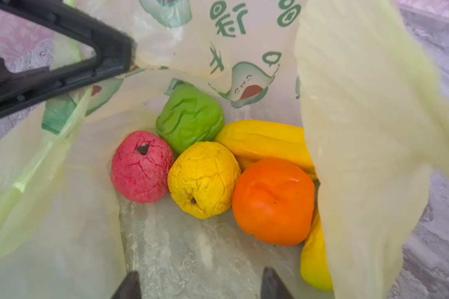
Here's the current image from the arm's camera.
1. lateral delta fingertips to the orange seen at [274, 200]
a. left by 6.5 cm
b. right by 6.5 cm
b
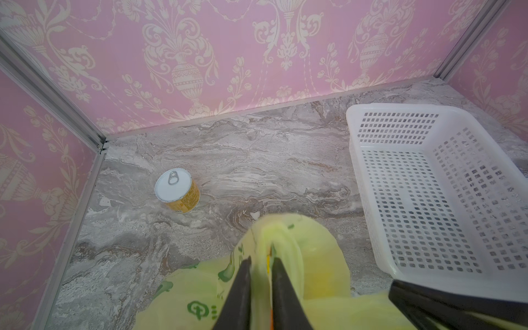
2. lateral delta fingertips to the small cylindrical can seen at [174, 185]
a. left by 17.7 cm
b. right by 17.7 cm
a
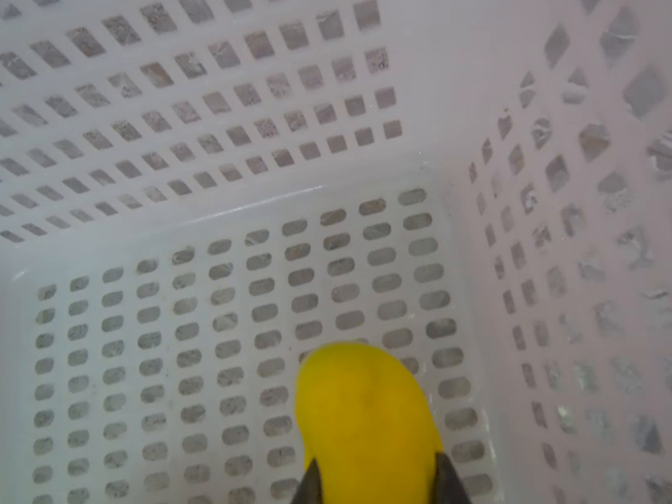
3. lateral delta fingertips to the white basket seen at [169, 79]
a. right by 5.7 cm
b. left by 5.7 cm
b
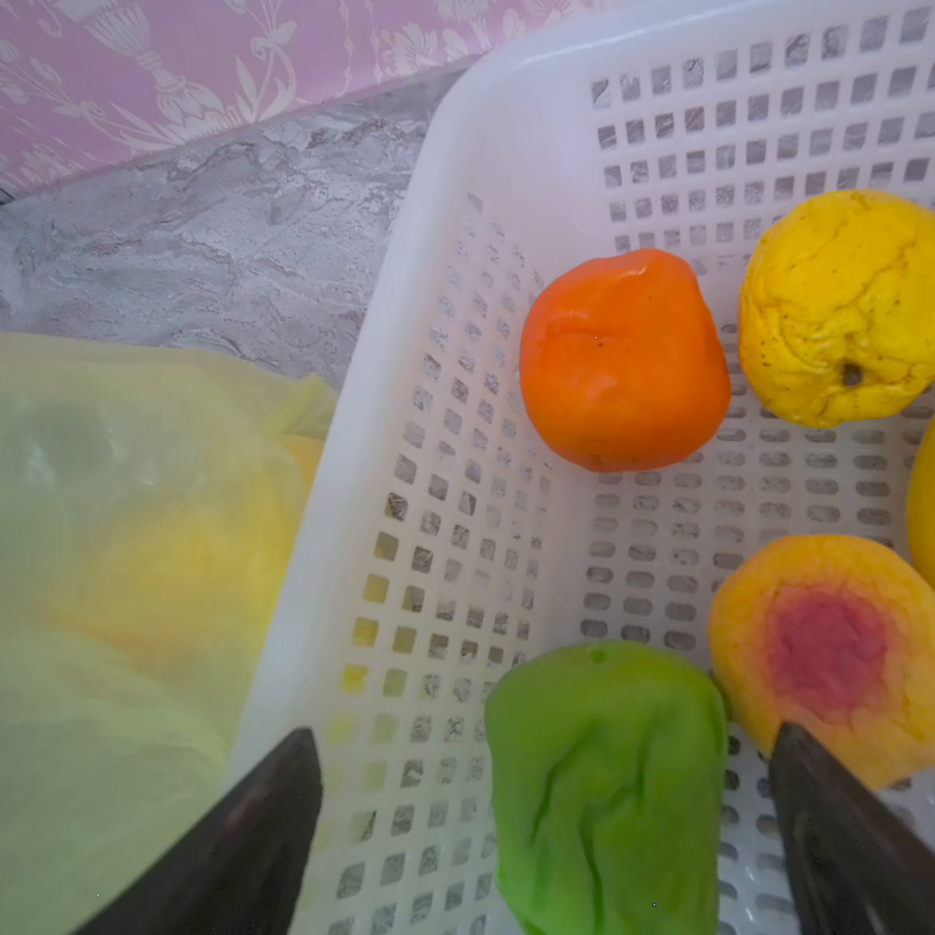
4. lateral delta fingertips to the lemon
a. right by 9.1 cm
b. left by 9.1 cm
a
